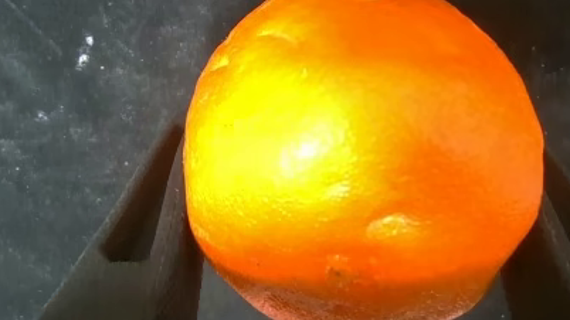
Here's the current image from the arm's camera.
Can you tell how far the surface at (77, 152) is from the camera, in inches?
Around 6 in
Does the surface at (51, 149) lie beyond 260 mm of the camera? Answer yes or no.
No
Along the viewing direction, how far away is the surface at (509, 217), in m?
Around 0.07 m
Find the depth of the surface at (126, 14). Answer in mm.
Around 115 mm
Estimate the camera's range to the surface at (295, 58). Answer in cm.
Around 7 cm
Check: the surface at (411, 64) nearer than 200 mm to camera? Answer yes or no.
Yes
